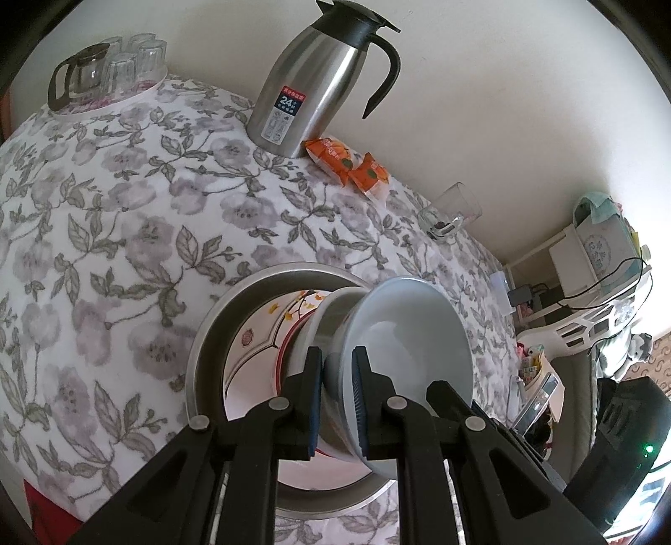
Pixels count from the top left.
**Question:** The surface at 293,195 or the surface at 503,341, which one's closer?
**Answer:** surface at 293,195

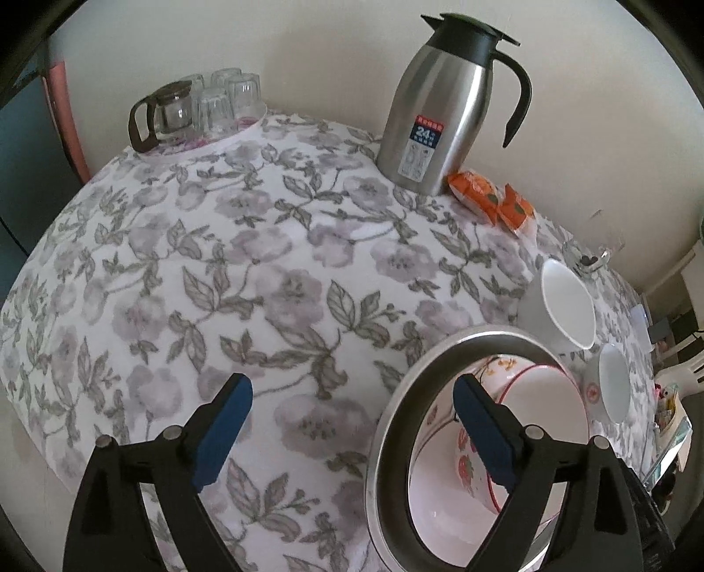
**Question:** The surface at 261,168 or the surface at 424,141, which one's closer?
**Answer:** surface at 424,141

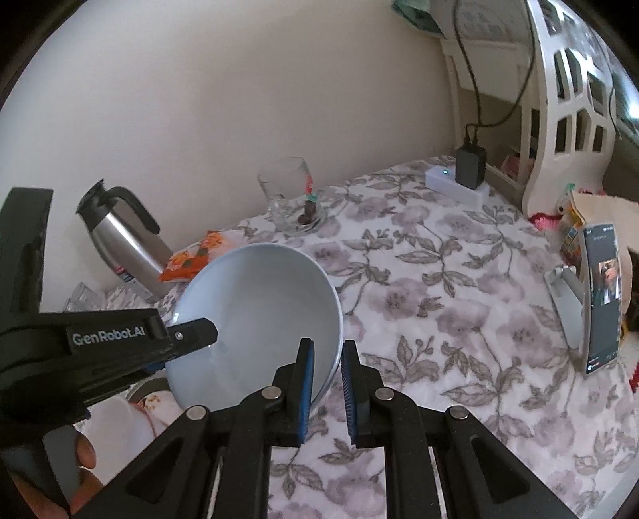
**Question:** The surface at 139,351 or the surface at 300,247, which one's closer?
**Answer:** surface at 139,351

